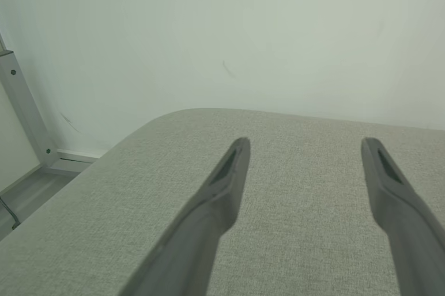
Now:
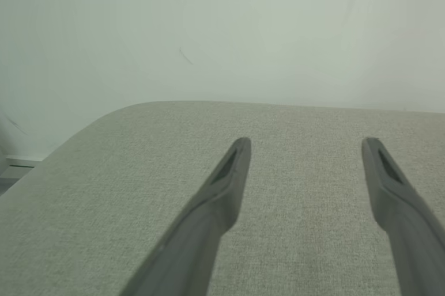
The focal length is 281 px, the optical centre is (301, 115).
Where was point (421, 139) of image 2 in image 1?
[443, 154]
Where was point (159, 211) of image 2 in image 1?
hidden
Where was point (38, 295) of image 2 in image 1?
[118, 259]
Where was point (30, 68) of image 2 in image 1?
[89, 73]
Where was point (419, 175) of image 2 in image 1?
[440, 186]
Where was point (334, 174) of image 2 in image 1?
[363, 180]
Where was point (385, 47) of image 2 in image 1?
[412, 68]
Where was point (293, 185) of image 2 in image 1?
[326, 186]
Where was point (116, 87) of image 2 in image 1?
[163, 93]
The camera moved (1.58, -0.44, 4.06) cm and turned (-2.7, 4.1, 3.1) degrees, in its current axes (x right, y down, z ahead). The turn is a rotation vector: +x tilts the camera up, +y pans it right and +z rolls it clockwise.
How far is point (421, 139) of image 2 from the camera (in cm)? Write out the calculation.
Same point in image 1: (443, 154)
Lens distortion: small
Corrected for the turn = (443, 154) rotated by (2.7, -4.1, -3.1) degrees = (419, 133)
Disparity in y = 133 − 139 = -6 px, too small to triangulate
Estimated depth ≈ 33.1 cm
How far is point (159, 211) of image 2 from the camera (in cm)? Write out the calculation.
Same point in image 1: hidden, so can't triangulate
Estimated depth ≈ 22.7 cm
